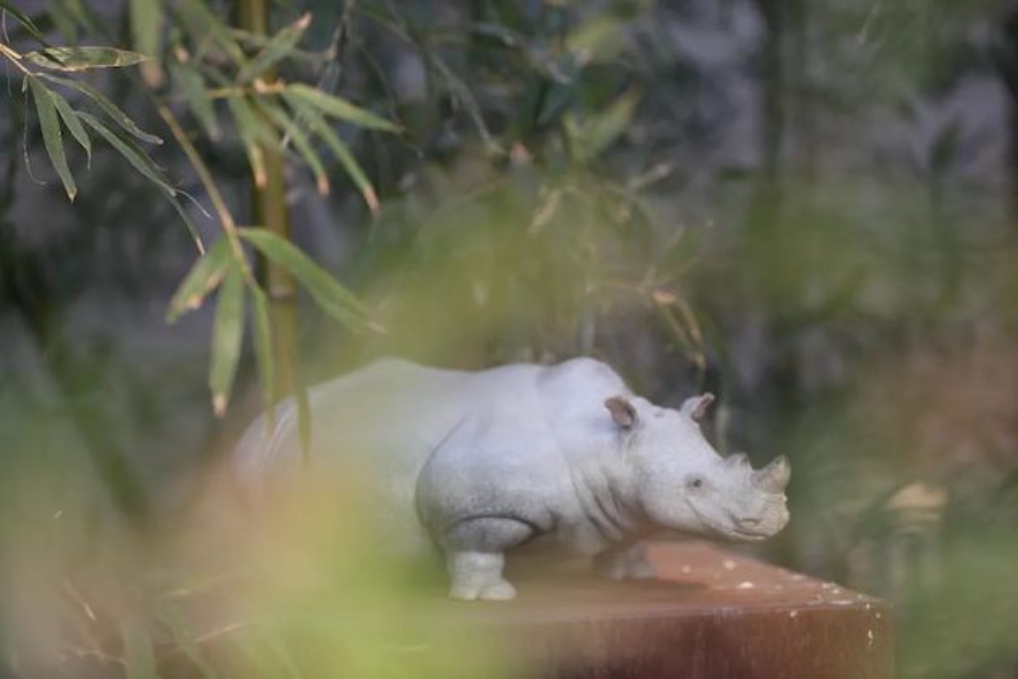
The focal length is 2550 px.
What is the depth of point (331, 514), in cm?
204.5
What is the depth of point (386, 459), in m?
2.052
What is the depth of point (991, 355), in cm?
282.5
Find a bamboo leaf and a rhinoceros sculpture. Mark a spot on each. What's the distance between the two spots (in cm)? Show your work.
Bamboo leaf: at (226, 339), depth: about 208.6 cm
Rhinoceros sculpture: at (521, 465), depth: about 198.9 cm
Offset in the image plane: about 26.0 cm
Depth offset = 208.6 - 198.9 = 9.7 cm
Straight-line distance = sqrt(offset in the image plane^2 + depth offset^2) = sqrt(26.0^2 + 9.7^2) = 27.8 cm
